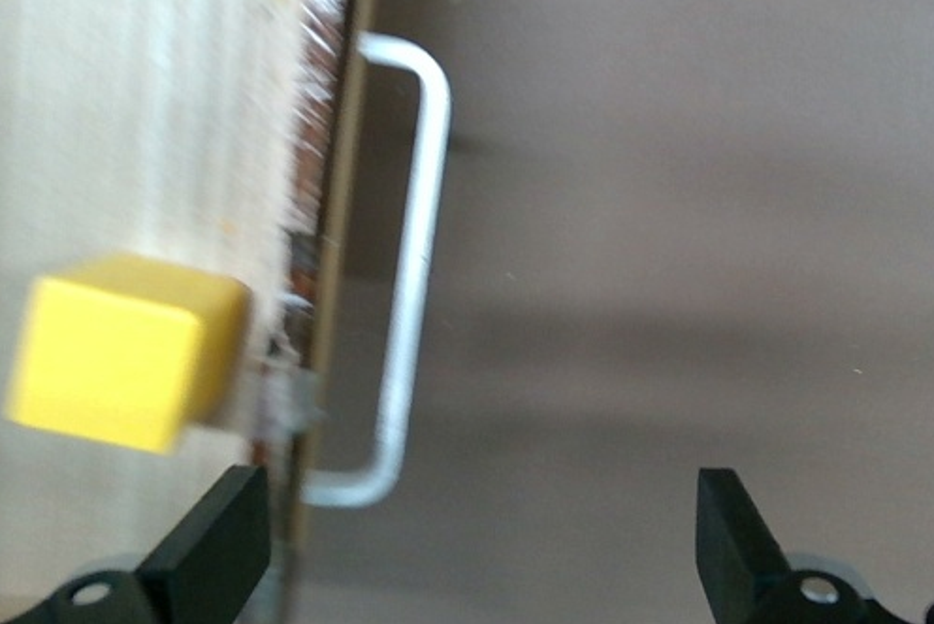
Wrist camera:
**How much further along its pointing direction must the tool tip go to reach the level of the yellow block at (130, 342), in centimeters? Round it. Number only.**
7

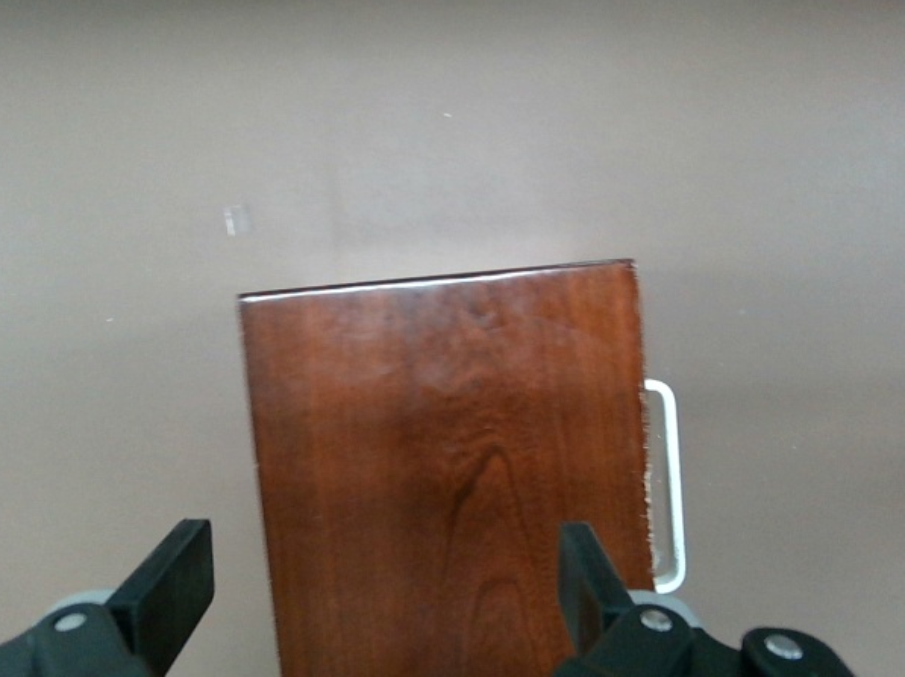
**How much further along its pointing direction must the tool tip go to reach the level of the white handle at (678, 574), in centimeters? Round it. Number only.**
30

